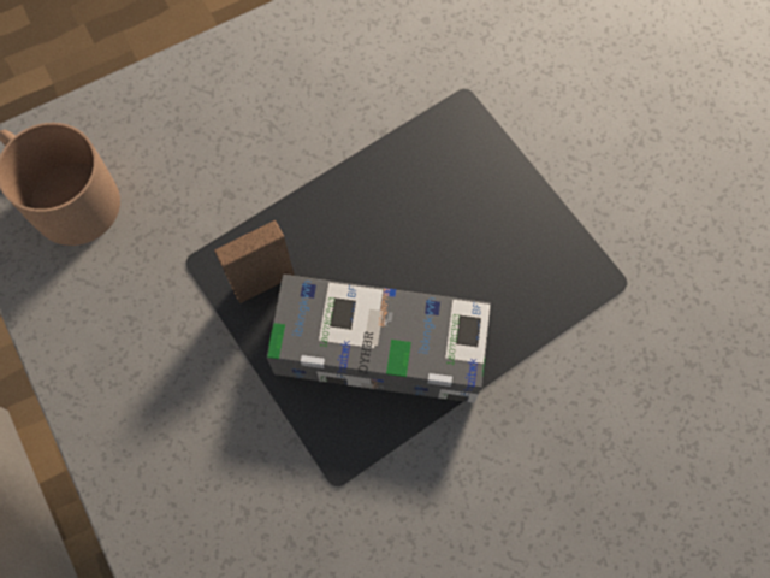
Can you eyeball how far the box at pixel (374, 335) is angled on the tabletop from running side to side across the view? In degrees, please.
8 degrees
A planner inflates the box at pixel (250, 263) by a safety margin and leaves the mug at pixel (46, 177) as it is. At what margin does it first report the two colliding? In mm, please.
132mm
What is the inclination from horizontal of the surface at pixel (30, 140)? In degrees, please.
90 degrees
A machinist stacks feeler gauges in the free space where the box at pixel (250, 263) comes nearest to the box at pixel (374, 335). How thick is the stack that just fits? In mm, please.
15mm
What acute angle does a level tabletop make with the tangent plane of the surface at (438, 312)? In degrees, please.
0 degrees
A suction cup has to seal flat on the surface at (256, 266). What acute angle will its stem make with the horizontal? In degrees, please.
0 degrees
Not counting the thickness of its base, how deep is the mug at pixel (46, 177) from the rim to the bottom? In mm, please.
71mm
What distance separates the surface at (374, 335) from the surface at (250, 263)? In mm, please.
120mm
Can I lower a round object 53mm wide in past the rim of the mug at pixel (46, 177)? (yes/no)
yes
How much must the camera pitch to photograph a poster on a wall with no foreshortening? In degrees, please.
71 degrees
